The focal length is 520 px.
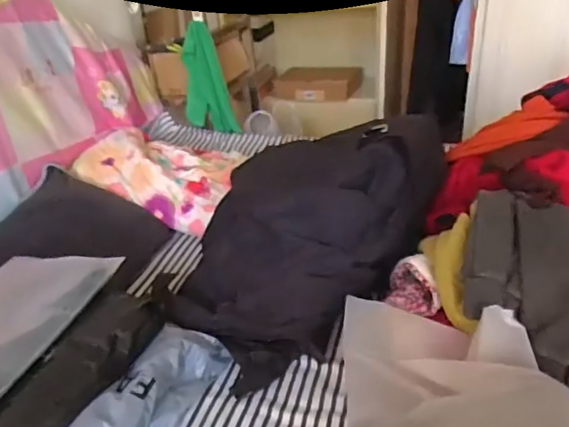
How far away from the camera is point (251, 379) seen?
88.7cm

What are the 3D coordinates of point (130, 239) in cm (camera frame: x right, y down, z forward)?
(-37.7, 6.3, 126.7)

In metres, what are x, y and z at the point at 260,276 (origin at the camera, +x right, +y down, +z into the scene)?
(-0.041, 0.107, 0.889)

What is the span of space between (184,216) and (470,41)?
1380 mm

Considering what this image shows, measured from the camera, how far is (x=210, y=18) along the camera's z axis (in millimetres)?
2348

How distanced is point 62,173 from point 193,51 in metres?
0.570

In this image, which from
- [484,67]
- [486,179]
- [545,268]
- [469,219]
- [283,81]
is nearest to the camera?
[545,268]

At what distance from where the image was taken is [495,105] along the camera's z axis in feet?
6.535

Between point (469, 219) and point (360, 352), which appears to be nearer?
point (360, 352)

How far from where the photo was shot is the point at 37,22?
4.212ft

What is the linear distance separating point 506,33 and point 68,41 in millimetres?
1459

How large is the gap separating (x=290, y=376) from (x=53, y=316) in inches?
16.18

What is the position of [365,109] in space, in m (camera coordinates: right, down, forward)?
(0.344, -0.440, 2.252)

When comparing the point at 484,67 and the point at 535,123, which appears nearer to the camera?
the point at 535,123

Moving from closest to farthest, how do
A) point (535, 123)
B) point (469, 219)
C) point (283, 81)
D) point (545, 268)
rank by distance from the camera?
point (545, 268) → point (469, 219) → point (535, 123) → point (283, 81)

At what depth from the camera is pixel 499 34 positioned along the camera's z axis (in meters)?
1.898

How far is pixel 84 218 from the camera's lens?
50.57 inches

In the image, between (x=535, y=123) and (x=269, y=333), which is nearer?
(x=269, y=333)

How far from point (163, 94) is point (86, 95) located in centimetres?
42.7

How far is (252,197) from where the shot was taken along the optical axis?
3.064ft

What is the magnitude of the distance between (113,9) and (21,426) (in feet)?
4.397

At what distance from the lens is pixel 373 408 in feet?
2.393

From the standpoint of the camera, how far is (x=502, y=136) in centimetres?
111.6
